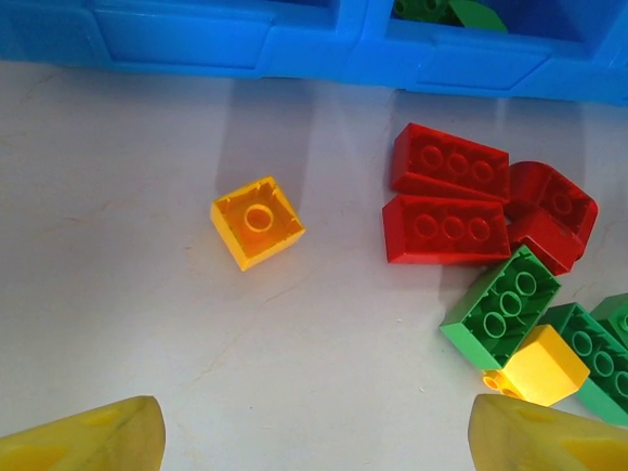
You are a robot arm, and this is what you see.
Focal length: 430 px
Does steering the gripper right carry it toward the translucent blue plastic three-bin tray @ (566, 49)? Return a boolean. -> True
is the green lego @ (489, 322) on the right or left of the robot hand in this shot? -> right
Across the image, toward the small yellow lego @ (257, 222), which way does the green lego @ (489, 322) need to go? Left or right? -> left
Taking the yellow brick @ (545, 370) as the fixed target, in which direction, right or left, must the small yellow lego @ (257, 222) travel within the frame? -> right
is the green brick @ (625, 314) down or up from the small yellow lego @ (257, 222) in the frame -> down
Going from the green brick @ (625, 314) to the green lego @ (489, 322), what are the camera-frame left/right, up/down and forward/back distances? Give it in inches. -> left by 3.4, down by 0.0, back by 0.8
To put the green lego @ (489, 322) at the translucent blue plastic three-bin tray @ (566, 49), which way in the frame must it move? Answer with up or down. -> up
From the translucent blue plastic three-bin tray @ (566, 49), is the yellow brick @ (545, 370) down or up in the frame? -> down
